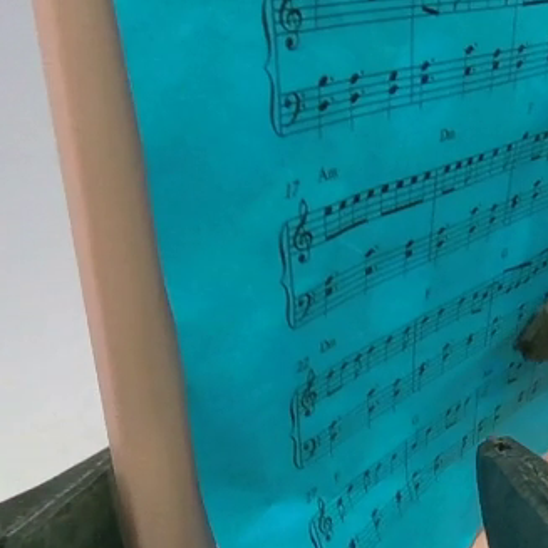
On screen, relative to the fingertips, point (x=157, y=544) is lower.
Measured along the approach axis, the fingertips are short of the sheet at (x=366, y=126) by 3cm.
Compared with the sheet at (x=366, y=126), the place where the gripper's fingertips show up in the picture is lower.
